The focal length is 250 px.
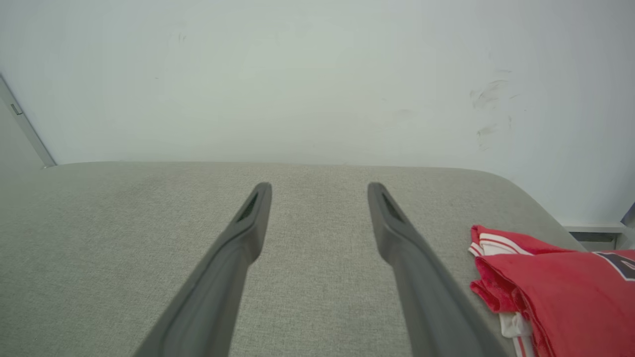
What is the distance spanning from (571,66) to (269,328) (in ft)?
2.548

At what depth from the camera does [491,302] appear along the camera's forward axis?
0.232 metres

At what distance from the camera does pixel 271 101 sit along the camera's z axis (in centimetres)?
62.4

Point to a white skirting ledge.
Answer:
(592, 228)

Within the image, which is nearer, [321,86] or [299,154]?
[321,86]

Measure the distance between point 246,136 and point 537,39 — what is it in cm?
71.9

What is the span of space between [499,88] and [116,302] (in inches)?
30.82

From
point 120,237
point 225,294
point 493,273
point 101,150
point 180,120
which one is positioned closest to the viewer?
point 225,294

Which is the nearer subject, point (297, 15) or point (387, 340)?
point (387, 340)

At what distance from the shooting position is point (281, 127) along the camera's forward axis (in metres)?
0.654

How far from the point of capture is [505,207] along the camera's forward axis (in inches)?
14.81

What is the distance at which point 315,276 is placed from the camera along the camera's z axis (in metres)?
0.269

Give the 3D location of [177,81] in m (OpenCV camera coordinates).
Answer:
(-0.365, -0.251, 0.626)

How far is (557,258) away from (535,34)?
50.3cm

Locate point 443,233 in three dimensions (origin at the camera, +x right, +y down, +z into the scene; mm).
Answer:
(170, 76, 322)

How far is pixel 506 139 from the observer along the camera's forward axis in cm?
60.3

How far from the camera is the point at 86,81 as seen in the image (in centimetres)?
65.9

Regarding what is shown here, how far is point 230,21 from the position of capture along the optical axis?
54.5cm
